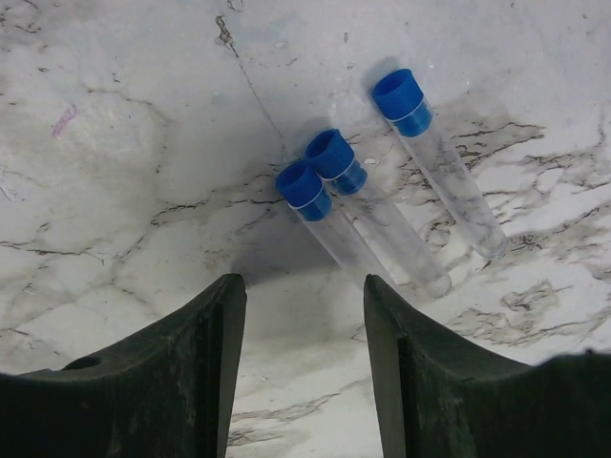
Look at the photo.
camera distance: the surface at (228,362) less than the surface at (249,220)?
Yes

Straight-line distance, the surface at (274,289) to the surface at (228,362)?
My estimate is 4.4 centimetres.

How far is the surface at (249,220) to the surface at (43,351)?
Around 9.5 centimetres, point to point.

